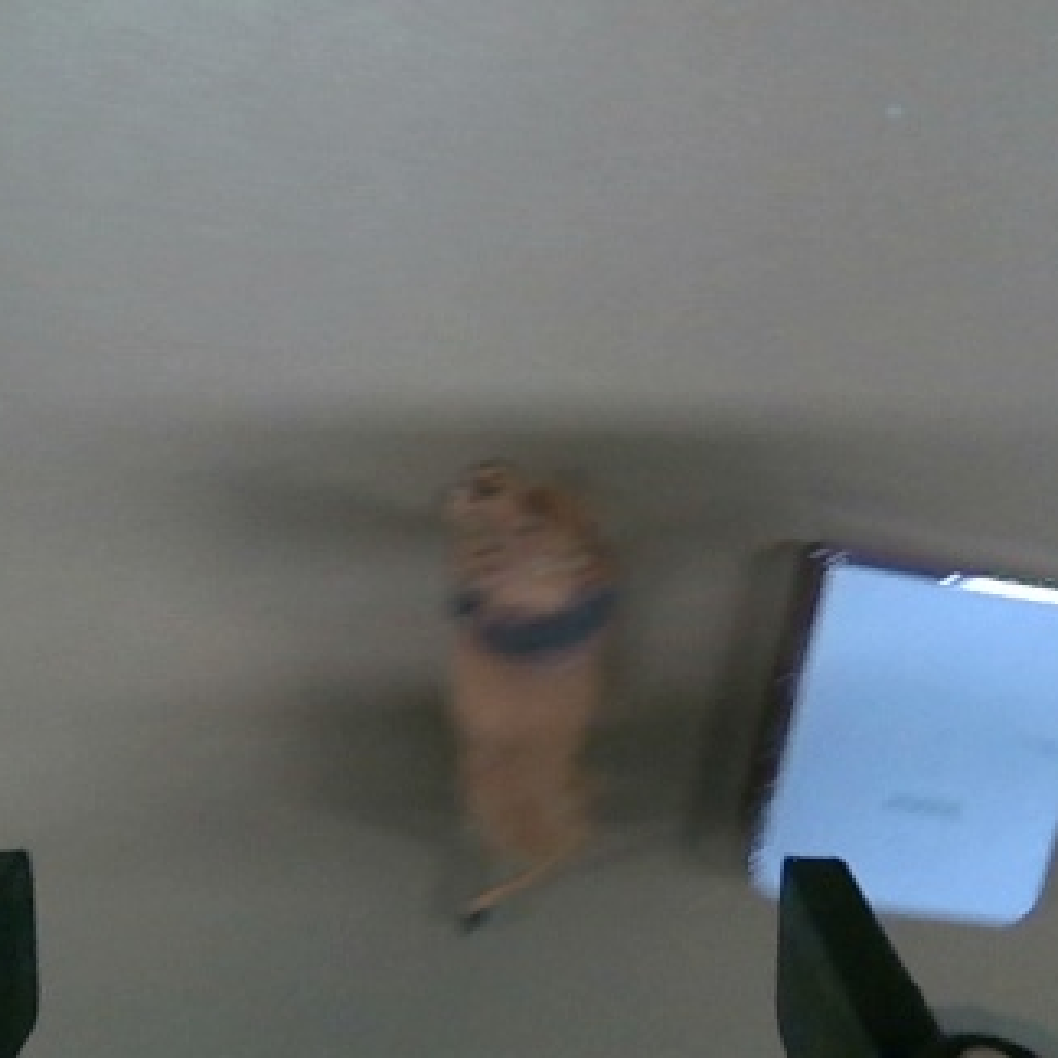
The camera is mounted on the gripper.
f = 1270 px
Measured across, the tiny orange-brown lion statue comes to 1.2 inches.
